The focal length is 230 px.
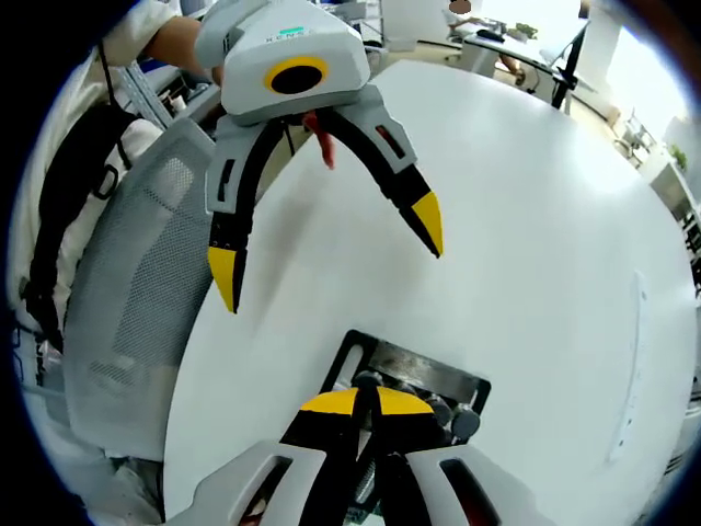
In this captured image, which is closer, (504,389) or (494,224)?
(504,389)

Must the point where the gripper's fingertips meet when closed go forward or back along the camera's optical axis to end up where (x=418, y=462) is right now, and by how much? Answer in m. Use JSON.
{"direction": "back", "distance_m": 0.077}

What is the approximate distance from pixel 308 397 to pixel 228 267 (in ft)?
0.43

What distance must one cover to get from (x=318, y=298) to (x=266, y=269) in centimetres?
6.9

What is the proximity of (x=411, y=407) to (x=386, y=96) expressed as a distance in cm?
46.0

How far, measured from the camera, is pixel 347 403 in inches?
3.42

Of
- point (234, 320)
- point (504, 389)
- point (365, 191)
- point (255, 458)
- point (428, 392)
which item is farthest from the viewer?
point (365, 191)

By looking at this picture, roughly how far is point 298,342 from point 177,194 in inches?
9.20

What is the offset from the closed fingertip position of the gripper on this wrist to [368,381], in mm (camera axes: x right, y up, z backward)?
(0, 1, -1)

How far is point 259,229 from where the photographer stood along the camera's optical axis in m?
0.25

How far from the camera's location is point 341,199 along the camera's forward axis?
0.25 metres

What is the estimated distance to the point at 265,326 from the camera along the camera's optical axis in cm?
21.3

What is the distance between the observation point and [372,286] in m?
0.21

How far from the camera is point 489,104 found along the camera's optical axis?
31.2 cm

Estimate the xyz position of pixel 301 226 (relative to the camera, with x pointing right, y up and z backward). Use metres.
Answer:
(-0.066, 0.057, -0.247)

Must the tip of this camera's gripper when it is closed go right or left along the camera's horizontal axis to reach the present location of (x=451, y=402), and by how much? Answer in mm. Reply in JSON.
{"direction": "right", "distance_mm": 57}

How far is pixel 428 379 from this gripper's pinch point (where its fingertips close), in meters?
0.04

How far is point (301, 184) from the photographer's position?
269 millimetres

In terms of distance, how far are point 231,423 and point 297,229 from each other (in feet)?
0.74

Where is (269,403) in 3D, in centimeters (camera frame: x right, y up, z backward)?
(-8.7, -12.1, -18.7)

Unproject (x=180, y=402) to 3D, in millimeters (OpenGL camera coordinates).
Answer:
(-225, -155, -190)

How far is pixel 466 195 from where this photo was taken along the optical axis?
239 mm

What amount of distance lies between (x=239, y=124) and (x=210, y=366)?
0.770 feet

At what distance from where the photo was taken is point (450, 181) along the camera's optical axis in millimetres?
248

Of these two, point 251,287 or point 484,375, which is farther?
point 251,287

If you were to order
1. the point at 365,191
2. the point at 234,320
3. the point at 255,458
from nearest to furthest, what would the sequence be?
the point at 255,458
the point at 234,320
the point at 365,191

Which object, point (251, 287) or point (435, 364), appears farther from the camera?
point (251, 287)
